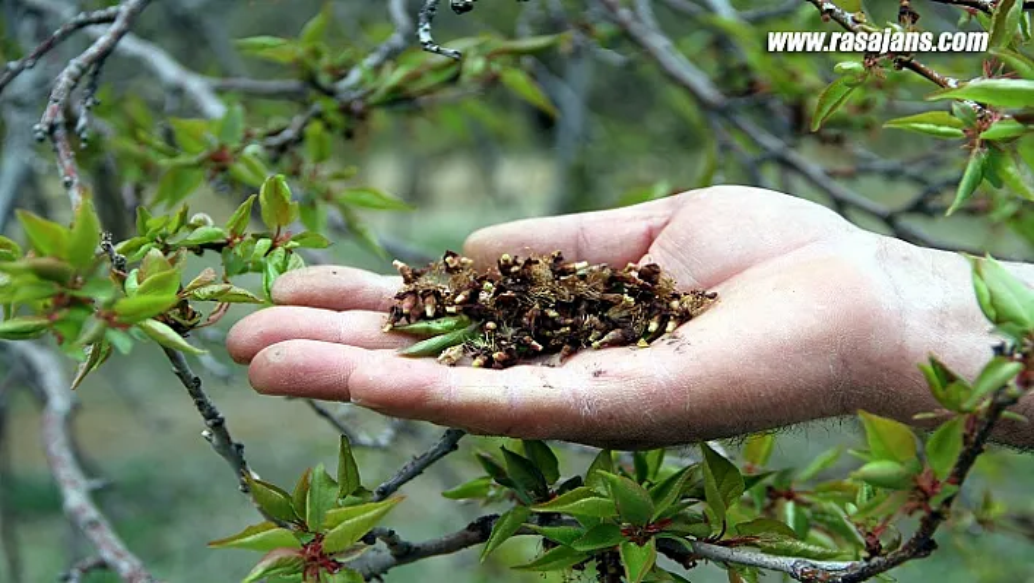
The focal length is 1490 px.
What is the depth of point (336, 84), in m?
0.463
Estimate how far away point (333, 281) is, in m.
0.358
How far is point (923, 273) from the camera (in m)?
0.336
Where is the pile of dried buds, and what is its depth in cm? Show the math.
Position in the image: (533, 307)
Endpoints: (390, 313), (714, 298)
Size in the image = √((714 − 390)² + (313 − 298)²) = 324 px
True size ≈ 7.8 cm
Depth = focal length × true size ÷ size in the image = 1490 × 7.8 ÷ 324 = 35.9 cm
